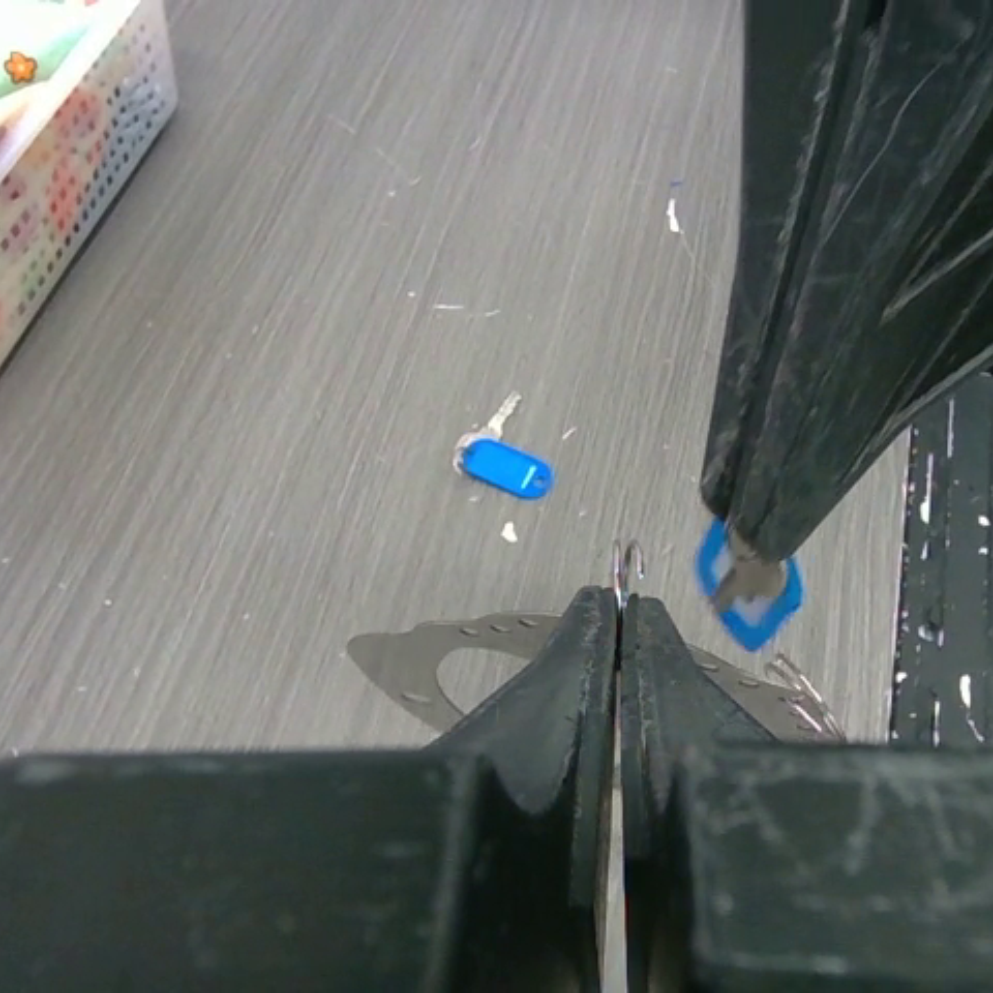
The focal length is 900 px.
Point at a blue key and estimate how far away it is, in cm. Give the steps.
Position in the image: (491, 460)
Edges: (463, 450), (549, 487)
Size in pixels = √((549 − 463)² + (487 − 450)²) = 94 px
True size ≈ 4.9 cm
Depth = focal length × true size ÷ size in pixels = 900 × 4.9 ÷ 94 = 46.9 cm
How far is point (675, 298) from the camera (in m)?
0.519
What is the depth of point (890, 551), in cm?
43.6
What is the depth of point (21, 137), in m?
0.440
